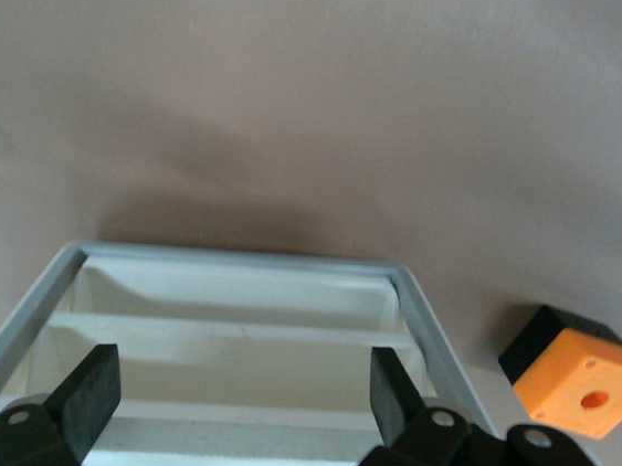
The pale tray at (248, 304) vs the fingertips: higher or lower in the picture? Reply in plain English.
The pale tray at (248, 304) is higher in the picture.

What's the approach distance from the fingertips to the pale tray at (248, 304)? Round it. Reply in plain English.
The approach-axis offset between the TCP and the pale tray at (248, 304) is 19 centimeters.

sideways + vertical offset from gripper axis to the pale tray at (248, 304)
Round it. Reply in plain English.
To center the pale tray at (248, 304) on the tool axis, the gripper moves 1 centimeter to the left and 3 centimeters down.

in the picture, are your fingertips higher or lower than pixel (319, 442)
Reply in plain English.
The fingertips are higher in the picture.

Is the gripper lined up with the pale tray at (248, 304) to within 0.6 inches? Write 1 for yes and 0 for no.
0

